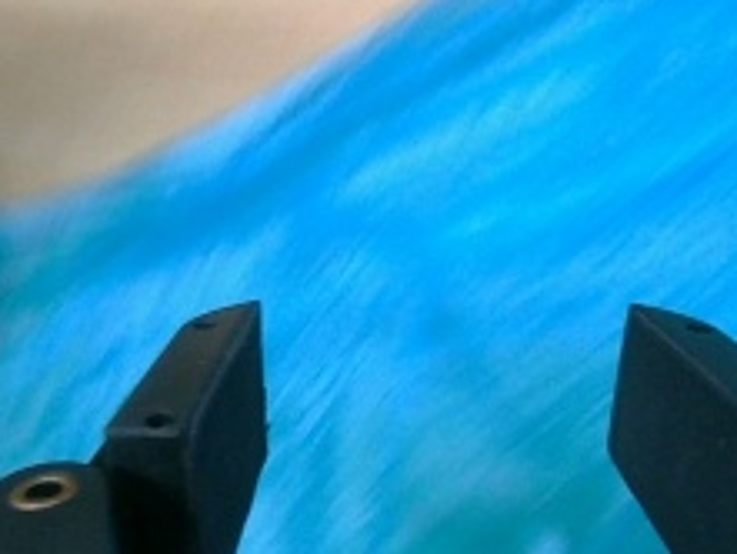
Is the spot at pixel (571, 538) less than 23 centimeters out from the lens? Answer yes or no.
yes
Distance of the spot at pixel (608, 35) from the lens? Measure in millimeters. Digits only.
222
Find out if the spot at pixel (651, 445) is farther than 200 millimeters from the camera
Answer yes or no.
no
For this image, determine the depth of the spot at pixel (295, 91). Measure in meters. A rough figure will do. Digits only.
0.24
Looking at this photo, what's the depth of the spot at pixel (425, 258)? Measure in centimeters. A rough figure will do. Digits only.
19
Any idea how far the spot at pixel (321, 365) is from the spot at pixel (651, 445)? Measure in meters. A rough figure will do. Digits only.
0.11
